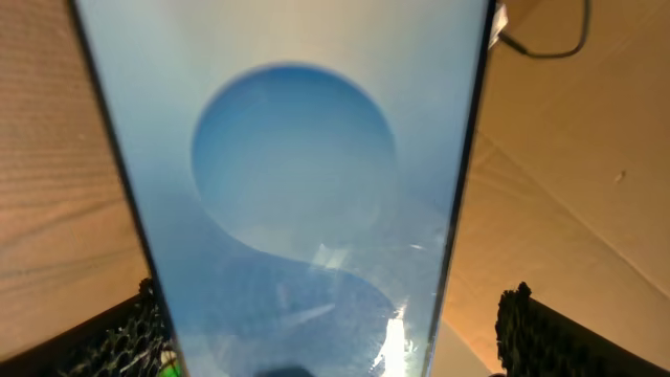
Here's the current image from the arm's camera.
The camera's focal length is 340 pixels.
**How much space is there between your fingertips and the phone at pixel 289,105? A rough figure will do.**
6 centimetres, roughly.

